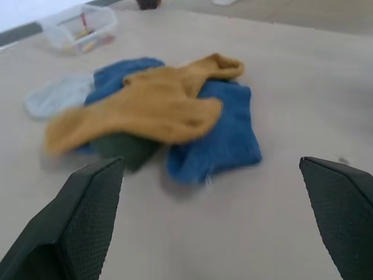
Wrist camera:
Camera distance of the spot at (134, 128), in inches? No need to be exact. 9
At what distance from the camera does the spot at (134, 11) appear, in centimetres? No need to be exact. 60
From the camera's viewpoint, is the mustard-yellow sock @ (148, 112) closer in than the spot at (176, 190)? no
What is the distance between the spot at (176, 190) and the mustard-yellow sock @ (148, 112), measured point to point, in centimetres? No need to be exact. 7
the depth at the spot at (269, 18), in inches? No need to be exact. 18
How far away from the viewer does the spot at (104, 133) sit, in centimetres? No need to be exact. 23
